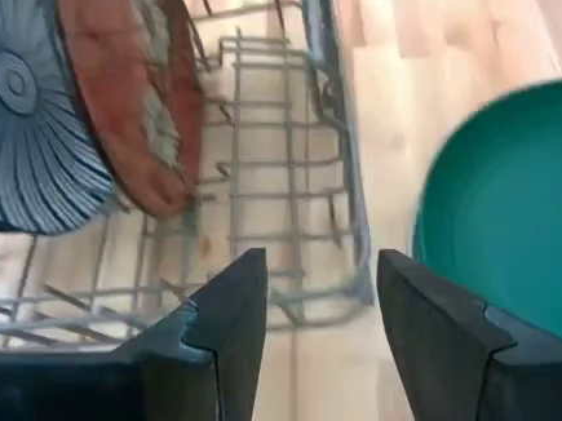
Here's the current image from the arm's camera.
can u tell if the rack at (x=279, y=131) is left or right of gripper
The answer is left.

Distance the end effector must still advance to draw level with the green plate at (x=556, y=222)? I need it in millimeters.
Approx. 179 mm.

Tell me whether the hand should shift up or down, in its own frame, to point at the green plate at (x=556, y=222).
Move the gripper down.

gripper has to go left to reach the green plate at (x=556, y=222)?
No

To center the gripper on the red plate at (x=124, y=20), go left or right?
Pretty sure it's left.

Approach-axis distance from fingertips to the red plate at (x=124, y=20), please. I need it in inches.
Around 6.5 in to go.

